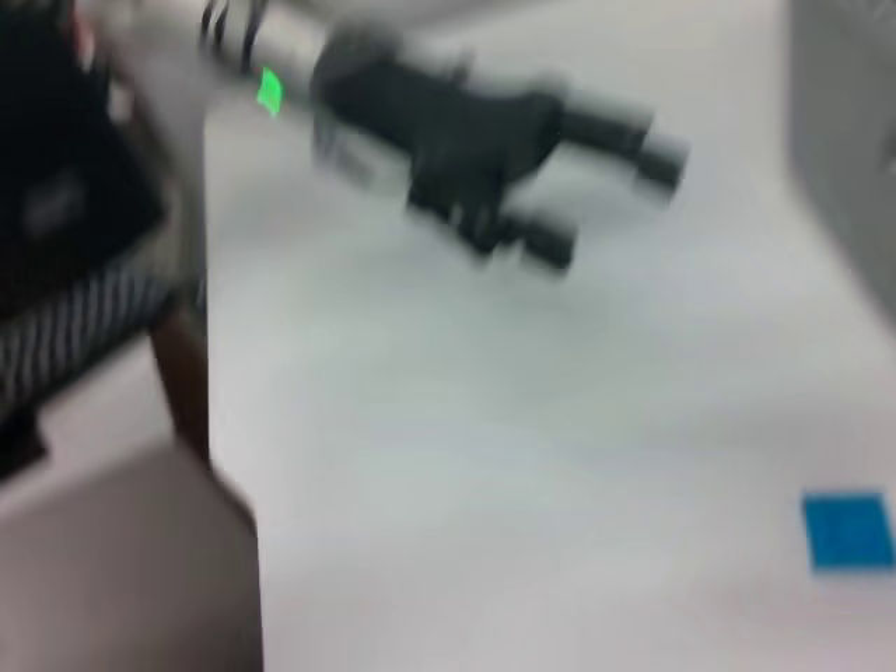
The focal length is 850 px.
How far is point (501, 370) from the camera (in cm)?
44.1
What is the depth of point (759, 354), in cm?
41.2
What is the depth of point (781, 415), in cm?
38.7
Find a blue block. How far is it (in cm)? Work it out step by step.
Position in the image: (846, 532)
Edges: (847, 492), (849, 572)
Size in pixels = √((849 − 847)² + (572 − 492)²) = 80 px
Real size ≈ 3.4 cm
Depth = focal length × real size / size in pixels = 850 × 3.4 / 80 = 36.1 cm
